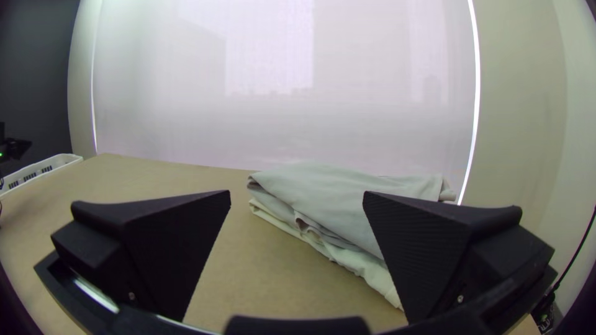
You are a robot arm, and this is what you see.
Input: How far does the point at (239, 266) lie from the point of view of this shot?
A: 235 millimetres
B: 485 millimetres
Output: A
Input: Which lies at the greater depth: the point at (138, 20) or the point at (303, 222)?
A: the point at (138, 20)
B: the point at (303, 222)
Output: A
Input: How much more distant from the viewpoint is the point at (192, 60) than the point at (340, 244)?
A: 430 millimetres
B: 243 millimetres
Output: A
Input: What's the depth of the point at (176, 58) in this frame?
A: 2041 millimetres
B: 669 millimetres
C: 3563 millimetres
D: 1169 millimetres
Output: B
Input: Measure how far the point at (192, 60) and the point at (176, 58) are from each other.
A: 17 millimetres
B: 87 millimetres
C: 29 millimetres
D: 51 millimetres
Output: B
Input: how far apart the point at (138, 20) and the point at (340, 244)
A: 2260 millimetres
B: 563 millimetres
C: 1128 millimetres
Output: C
